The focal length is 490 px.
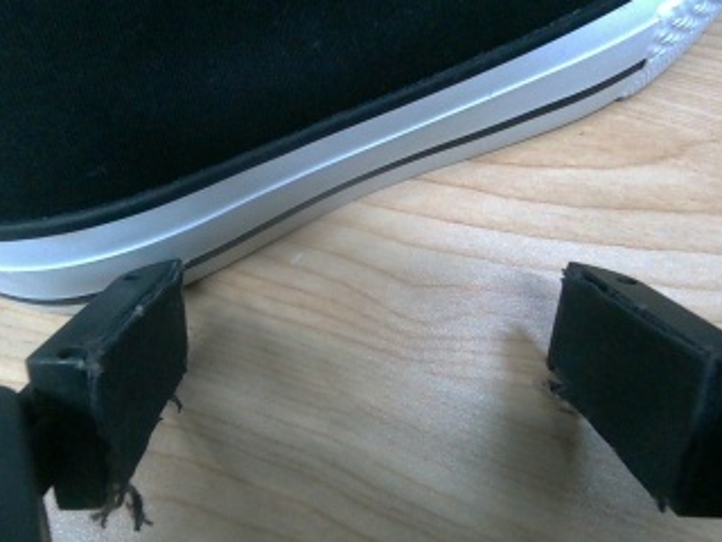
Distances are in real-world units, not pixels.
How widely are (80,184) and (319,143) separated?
43 millimetres

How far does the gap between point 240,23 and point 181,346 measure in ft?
0.177

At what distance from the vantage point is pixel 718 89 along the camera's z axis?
14.8 centimetres

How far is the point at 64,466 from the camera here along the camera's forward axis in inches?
2.31

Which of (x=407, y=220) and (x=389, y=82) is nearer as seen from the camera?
(x=389, y=82)

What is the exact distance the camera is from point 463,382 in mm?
104

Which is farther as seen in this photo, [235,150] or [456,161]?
[456,161]

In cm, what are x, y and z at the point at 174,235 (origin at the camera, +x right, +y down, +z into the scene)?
(-3.5, -0.7, 9.0)

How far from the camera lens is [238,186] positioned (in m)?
0.091

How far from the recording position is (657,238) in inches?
4.86

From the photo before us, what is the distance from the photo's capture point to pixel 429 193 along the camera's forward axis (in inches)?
4.89

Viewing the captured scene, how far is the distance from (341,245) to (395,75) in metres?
0.039

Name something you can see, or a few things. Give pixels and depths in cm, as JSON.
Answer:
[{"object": "black-and-white sneaker", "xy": [294, 145], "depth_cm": 9.2}]

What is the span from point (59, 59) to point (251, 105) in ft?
0.097

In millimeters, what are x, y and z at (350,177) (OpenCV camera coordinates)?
(-2, -21, 109)

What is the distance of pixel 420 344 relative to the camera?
107mm

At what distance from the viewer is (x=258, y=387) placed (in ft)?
0.327

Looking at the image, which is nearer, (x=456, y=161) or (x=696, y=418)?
(x=696, y=418)
